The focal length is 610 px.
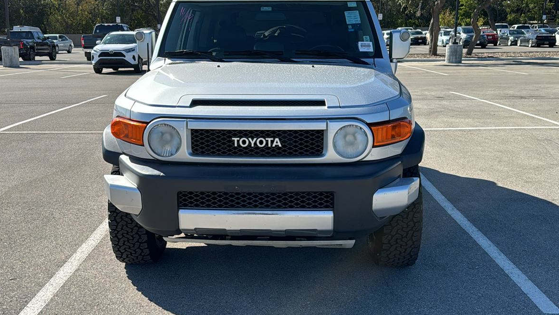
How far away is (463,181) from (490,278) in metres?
2.60

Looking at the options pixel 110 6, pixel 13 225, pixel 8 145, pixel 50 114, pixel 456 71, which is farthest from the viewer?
pixel 110 6

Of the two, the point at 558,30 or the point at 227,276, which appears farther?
the point at 558,30

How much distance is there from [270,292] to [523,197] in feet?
10.5

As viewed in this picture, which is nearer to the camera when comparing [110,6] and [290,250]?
[290,250]

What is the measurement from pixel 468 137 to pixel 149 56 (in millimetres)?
5568

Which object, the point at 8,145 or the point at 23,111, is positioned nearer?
the point at 8,145

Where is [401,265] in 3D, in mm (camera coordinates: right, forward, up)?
(819, 4075, -724)

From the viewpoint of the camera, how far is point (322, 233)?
3357 mm

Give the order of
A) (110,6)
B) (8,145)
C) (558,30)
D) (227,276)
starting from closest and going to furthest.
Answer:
1. (227,276)
2. (8,145)
3. (558,30)
4. (110,6)

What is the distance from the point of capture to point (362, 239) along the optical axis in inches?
158

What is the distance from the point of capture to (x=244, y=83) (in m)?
3.60

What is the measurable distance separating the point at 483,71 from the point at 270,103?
2225cm

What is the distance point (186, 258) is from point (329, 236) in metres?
1.42

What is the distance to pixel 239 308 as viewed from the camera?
363cm

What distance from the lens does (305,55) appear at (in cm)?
458

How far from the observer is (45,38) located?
37480 mm

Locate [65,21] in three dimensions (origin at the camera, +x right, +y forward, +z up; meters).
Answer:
(-27.25, 77.69, 17.26)

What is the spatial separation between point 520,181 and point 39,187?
199 inches

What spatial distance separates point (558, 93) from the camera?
48.8 ft

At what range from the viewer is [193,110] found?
11.2 ft

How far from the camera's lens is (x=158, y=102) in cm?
349

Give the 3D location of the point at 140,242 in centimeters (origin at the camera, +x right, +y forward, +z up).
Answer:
(-92, 404, -56)
